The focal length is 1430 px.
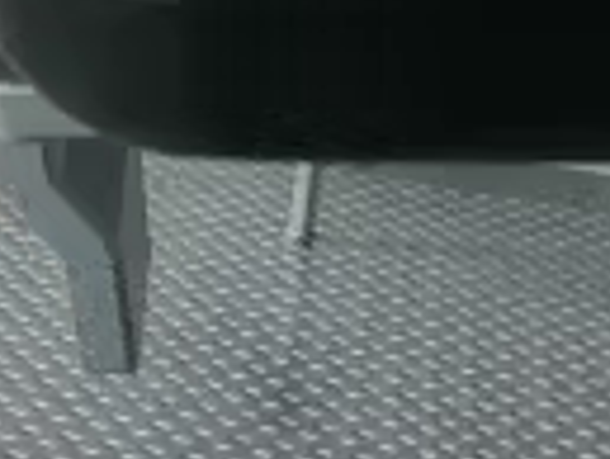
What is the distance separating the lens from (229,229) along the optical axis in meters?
0.873

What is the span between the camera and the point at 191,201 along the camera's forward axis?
0.899 metres

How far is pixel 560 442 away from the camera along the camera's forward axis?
72.4 centimetres

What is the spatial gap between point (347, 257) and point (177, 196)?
119 mm

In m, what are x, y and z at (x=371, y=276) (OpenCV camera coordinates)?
(0.039, 0.028, 0.845)

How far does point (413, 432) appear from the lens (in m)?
0.717

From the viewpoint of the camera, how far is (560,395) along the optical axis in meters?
0.761

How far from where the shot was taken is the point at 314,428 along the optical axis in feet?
2.327

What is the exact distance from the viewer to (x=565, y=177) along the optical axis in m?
0.994

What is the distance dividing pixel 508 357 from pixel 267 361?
0.448 feet

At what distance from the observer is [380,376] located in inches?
29.72

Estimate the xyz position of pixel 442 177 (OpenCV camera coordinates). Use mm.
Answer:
(92, -35, 970)

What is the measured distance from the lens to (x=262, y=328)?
0.780 meters

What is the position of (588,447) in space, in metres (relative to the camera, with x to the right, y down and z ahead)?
(0.143, 0.110, 0.724)
